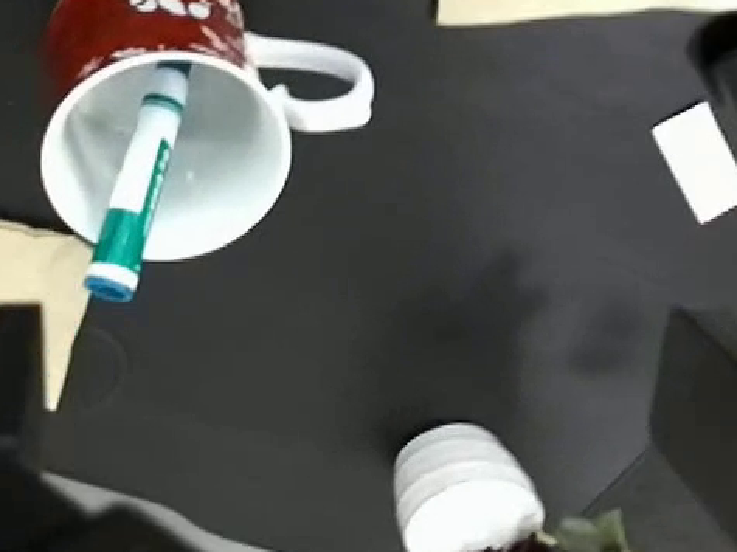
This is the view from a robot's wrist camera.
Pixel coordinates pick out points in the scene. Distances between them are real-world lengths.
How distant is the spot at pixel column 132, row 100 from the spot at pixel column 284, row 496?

Around 0.316 m.

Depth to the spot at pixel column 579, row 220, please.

The spot at pixel column 579, row 220 sits about 0.606 m away.

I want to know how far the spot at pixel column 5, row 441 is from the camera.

Close to 0.117 m.

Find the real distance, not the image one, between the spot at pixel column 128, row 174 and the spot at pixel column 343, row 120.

Best guess: 0.116 m.

